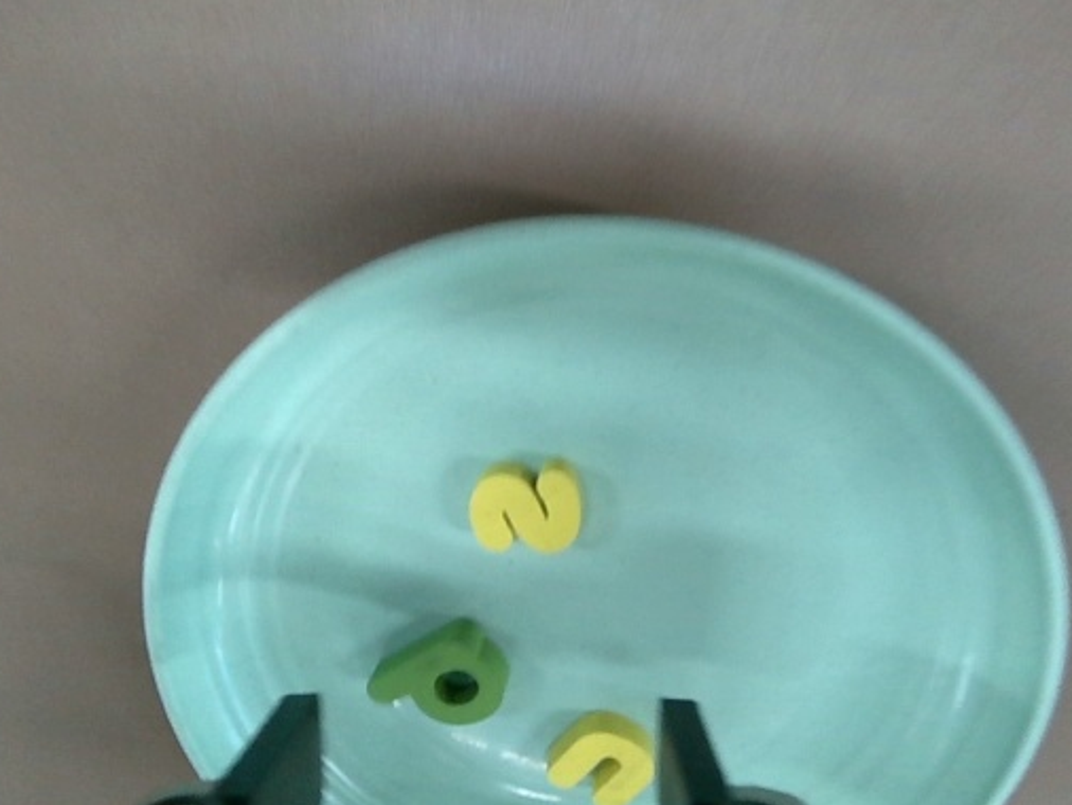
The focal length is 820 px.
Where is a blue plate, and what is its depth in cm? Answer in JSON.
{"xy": [814, 553], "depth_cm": 18.6}
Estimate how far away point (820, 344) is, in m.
0.16
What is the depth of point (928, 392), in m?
0.16
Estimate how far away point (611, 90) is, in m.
0.16
